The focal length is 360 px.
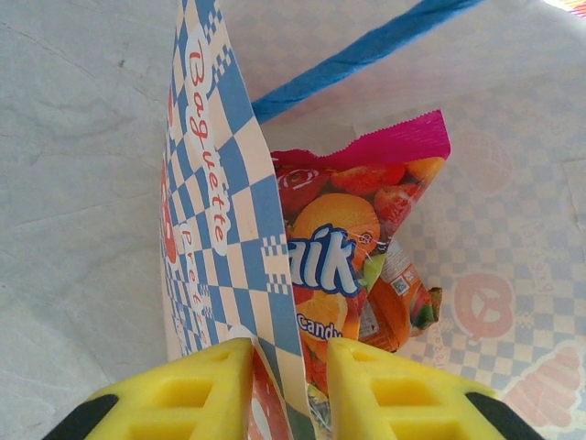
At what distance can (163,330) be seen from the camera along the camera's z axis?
31.3cm

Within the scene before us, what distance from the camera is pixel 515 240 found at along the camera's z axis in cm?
26.9

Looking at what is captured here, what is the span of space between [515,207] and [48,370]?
0.37m

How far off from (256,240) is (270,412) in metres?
0.05

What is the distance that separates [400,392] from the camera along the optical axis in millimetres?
71

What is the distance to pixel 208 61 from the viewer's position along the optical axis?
3.35 inches

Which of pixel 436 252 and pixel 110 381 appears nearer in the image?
pixel 110 381

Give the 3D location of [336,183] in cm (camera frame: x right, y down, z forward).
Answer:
(2.6, -2.0, 19.6)

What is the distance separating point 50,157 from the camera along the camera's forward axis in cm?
28.8

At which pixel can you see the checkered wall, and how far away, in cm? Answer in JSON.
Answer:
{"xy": [224, 228], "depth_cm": 9.7}

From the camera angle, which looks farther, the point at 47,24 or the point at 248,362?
the point at 47,24

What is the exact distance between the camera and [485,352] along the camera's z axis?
272 millimetres

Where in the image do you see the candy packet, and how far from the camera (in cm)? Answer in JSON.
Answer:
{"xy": [348, 247], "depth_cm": 17.5}

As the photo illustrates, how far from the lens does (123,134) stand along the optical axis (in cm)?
31.4

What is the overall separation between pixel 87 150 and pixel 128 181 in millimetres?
41

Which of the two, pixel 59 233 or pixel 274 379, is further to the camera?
pixel 59 233

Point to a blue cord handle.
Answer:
[366,54]

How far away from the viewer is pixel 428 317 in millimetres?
297

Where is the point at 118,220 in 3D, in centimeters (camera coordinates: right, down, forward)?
(-14.4, -0.1, 30.5)

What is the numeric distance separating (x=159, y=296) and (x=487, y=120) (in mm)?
289
